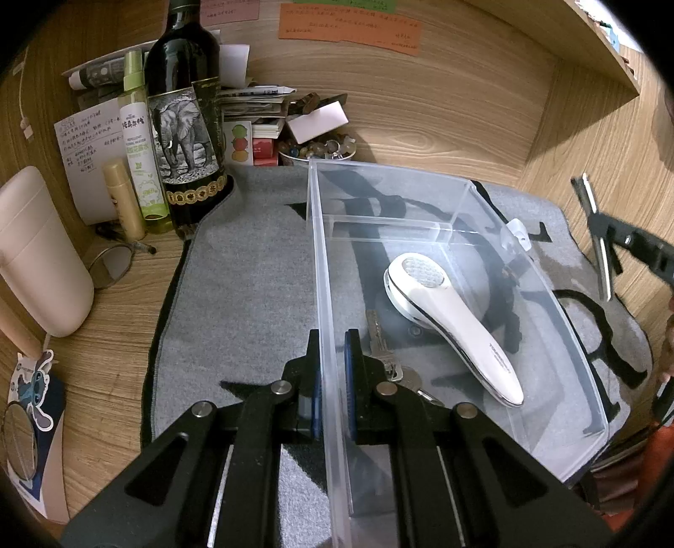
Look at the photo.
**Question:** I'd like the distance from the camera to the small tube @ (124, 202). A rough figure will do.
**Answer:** That's 21cm.

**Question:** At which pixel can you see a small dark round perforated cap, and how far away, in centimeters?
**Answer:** I can't see the small dark round perforated cap here.

